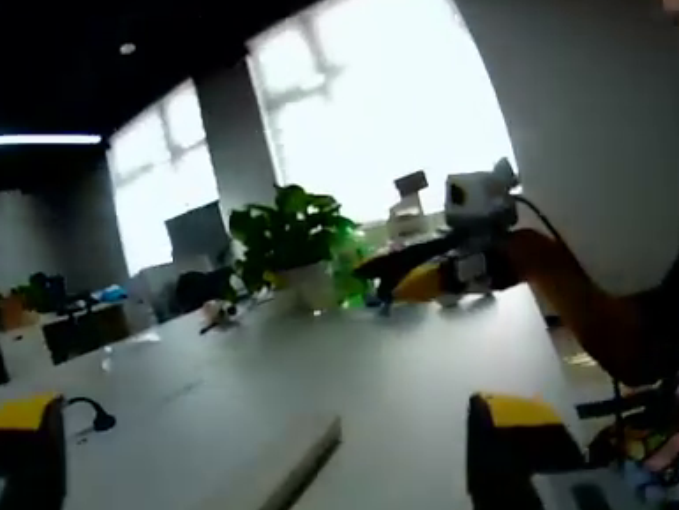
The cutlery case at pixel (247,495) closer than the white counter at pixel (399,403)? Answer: Yep.
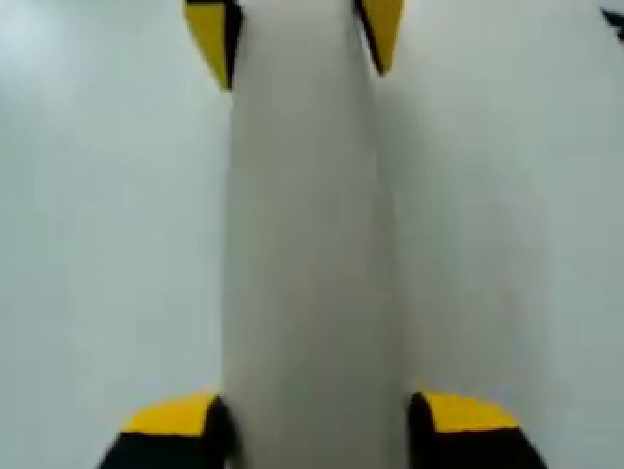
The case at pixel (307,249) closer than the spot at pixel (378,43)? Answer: Yep.
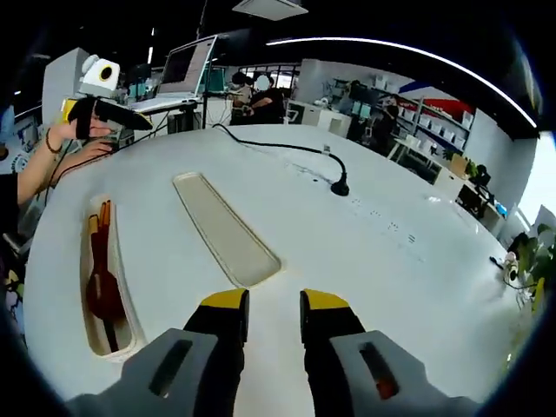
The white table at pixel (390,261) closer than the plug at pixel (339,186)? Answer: Yep.
